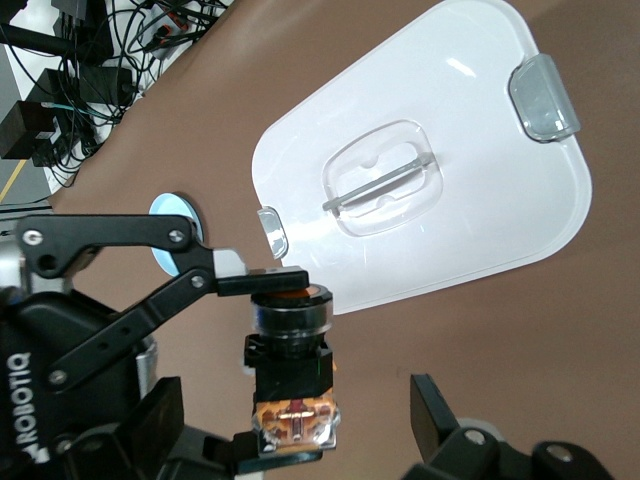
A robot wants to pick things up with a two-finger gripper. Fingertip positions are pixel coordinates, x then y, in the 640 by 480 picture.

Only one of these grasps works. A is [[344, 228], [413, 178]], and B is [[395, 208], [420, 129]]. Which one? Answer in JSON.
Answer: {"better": "B", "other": "finger_hits_object"}

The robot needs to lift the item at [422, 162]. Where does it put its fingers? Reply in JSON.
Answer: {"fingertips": [[381, 168], [394, 194]]}

